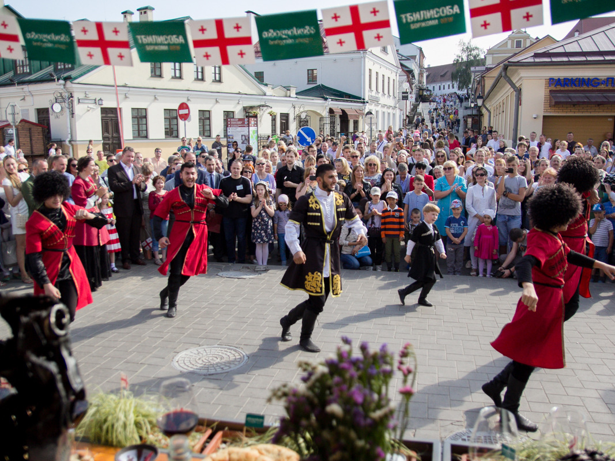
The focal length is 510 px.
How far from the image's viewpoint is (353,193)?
9.65 metres

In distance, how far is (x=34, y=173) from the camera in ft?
26.9

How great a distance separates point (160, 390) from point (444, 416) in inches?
98.2

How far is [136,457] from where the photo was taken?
276 centimetres

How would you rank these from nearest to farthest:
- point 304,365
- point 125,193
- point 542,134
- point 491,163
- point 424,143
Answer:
point 304,365 < point 125,193 < point 491,163 < point 424,143 < point 542,134

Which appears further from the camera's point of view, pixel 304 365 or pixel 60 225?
pixel 60 225

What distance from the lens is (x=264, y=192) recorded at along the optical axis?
9456mm

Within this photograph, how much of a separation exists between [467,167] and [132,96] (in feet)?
72.7

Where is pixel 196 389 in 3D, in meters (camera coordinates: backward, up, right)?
(-4.63, -1.44, -1.01)

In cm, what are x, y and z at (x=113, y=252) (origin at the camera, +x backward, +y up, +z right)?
(-896, -39, -340)

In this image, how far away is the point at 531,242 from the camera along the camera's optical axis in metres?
4.07

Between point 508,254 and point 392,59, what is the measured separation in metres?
48.1

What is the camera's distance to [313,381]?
2.05m

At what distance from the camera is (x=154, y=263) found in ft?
31.3

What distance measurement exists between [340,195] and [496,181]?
516 centimetres

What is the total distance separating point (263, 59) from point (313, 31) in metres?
0.70

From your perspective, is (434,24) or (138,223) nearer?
(434,24)

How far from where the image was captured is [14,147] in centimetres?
2024

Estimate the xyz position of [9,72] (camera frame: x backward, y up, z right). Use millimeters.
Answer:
(-29628, 9158, -17310)

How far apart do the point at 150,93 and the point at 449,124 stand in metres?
49.5

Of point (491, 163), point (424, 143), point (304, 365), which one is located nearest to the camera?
point (304, 365)

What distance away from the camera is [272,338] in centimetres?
595

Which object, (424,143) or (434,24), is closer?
(434,24)
